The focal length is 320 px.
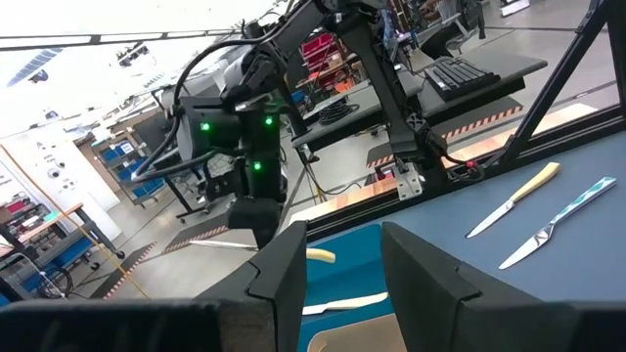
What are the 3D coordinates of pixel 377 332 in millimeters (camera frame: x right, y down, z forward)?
(76, 191, 391)

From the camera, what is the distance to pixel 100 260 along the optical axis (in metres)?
4.328

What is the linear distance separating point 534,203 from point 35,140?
19.059 feet

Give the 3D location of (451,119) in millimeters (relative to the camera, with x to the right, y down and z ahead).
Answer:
(412, -180, 960)

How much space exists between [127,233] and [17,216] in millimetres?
1751

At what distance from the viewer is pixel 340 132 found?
105.2cm

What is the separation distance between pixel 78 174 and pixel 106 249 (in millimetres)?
1425

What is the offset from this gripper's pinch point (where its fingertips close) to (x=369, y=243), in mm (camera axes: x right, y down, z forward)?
(86, 98, 460)

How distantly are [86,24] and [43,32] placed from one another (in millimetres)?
430

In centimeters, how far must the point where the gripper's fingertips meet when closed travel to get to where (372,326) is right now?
32.8

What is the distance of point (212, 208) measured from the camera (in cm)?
453.7

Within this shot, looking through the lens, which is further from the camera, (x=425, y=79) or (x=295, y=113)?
(x=425, y=79)

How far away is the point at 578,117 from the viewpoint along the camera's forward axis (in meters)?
0.623

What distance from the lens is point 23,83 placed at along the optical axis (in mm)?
4299

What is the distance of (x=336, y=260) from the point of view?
0.592m

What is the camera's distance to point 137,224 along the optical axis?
5.407 metres

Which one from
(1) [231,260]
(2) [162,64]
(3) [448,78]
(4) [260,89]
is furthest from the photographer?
(2) [162,64]

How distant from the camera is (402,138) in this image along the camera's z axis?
0.616 metres

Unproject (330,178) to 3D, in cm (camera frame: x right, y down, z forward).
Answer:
(14.9, -0.5, 331.2)

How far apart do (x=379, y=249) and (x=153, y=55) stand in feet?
17.904

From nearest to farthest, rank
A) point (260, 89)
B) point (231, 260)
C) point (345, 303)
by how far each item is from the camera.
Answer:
point (260, 89) < point (345, 303) < point (231, 260)

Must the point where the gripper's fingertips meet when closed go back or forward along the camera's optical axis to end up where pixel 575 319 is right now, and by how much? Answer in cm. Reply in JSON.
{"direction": "back", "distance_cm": 7.3}

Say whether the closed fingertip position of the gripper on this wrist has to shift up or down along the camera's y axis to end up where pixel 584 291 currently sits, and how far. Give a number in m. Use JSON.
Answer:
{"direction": "down", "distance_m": 0.110}

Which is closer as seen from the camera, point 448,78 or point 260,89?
point 260,89

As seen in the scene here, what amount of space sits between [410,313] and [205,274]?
3.089 meters

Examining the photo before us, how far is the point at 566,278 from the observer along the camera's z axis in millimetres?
380
